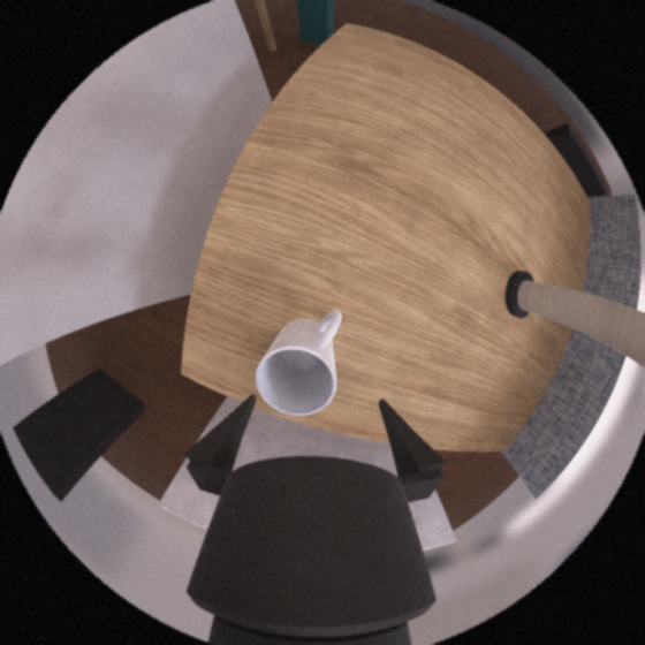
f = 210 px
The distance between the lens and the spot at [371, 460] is 72 centimeters.
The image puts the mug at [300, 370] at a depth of 31 centimeters.
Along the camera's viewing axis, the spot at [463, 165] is 23 centimeters out.
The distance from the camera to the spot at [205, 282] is 28 centimeters.
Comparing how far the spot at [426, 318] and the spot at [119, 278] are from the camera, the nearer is the spot at [426, 318].
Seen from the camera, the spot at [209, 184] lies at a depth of 56 centimeters.
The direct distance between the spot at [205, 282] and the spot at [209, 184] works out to 55 centimeters.
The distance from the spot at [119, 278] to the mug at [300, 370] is 52 centimeters.
